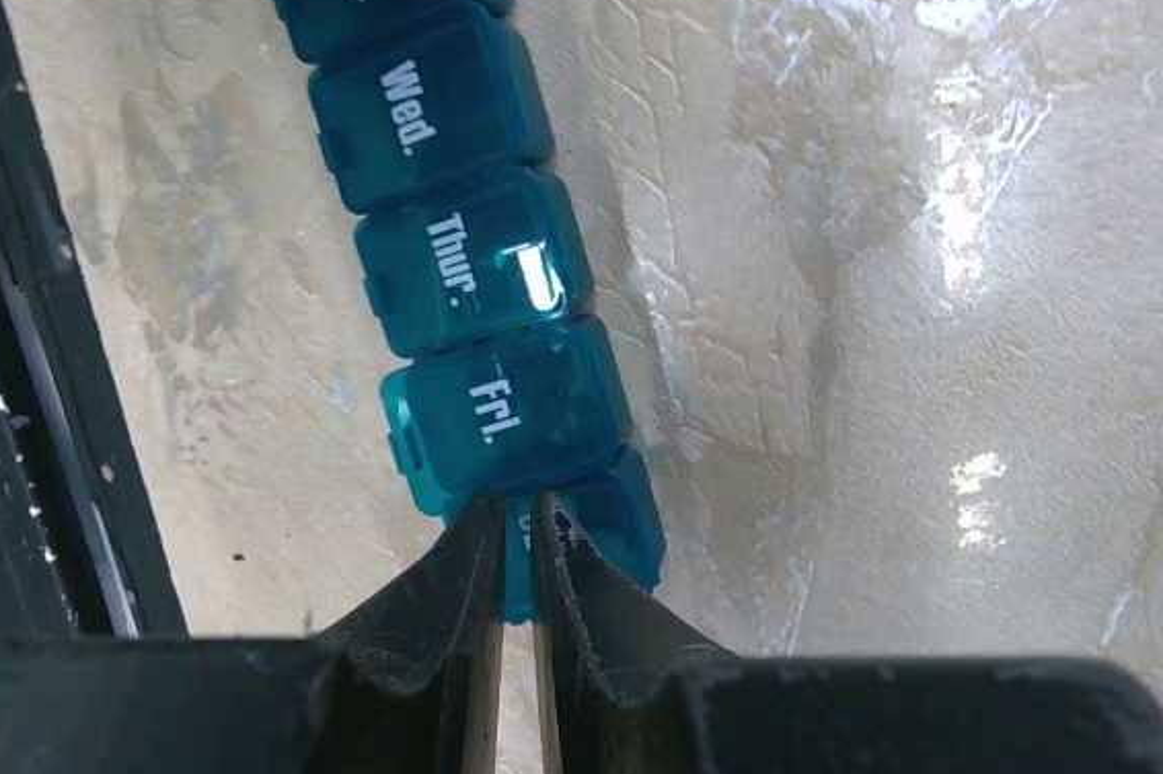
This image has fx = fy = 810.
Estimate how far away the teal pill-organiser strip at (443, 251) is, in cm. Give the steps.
True size ≈ 4.0 cm
Opposite edges: (366, 273), (572, 216)
Apparent size = √((572 − 366)² + (273 − 216)²) = 214 px
Depth = focal length × true size / apparent size = 810 × 4.0 / 214 = 15.1 cm
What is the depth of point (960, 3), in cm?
13.2
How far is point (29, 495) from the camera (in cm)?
23.8
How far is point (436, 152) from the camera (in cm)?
14.5
